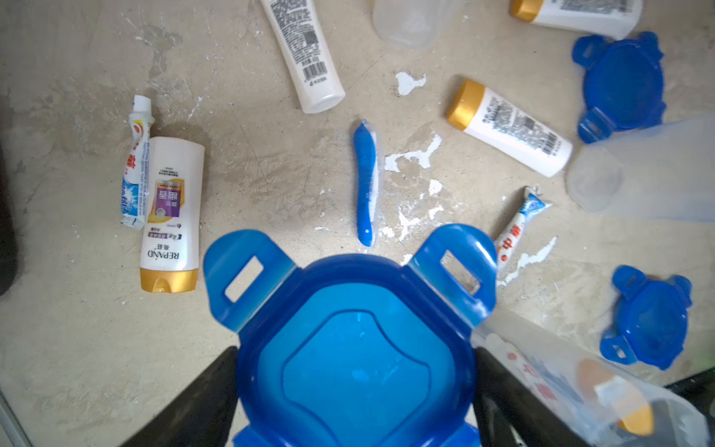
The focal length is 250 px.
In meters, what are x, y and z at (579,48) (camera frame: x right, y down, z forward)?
(0.231, -0.166, 0.258)

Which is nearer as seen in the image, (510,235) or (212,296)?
(212,296)

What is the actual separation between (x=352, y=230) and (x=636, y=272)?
318 millimetres

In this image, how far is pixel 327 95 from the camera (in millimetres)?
209

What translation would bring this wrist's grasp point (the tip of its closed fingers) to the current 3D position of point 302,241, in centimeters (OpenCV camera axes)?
(-5.0, -3.2, 14.3)

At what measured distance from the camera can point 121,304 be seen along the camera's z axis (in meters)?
0.223

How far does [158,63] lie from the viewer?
217 mm

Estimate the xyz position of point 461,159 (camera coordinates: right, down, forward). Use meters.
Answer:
(0.107, -0.058, 0.252)

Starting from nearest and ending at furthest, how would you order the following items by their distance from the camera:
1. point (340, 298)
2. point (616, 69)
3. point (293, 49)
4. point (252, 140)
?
point (340, 298)
point (293, 49)
point (252, 140)
point (616, 69)

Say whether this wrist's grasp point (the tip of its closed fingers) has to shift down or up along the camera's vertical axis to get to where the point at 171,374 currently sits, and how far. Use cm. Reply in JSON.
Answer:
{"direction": "down", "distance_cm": 8.2}

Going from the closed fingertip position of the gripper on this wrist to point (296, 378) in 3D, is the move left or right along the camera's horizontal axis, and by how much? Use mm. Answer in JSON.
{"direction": "left", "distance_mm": 20}

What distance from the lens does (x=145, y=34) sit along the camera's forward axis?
0.215m

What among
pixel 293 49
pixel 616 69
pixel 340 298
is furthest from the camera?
pixel 616 69

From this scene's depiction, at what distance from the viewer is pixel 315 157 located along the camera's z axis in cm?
23.6

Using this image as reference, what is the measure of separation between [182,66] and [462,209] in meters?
0.287

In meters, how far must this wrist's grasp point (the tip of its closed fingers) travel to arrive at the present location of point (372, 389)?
0.011

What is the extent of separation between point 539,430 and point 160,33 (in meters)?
0.331

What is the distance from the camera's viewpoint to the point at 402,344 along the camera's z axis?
8.4 cm

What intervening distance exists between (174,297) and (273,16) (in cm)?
24.4

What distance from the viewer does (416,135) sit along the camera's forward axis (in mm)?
246

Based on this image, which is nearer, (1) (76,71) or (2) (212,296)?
(2) (212,296)

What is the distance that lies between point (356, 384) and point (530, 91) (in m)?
0.305

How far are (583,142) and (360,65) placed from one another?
0.808 feet

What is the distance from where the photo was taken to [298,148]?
234 millimetres

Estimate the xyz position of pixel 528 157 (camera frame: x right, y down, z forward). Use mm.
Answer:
(165, -56, 238)

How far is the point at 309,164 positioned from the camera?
0.773ft

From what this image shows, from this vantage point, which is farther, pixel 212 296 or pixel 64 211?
pixel 64 211
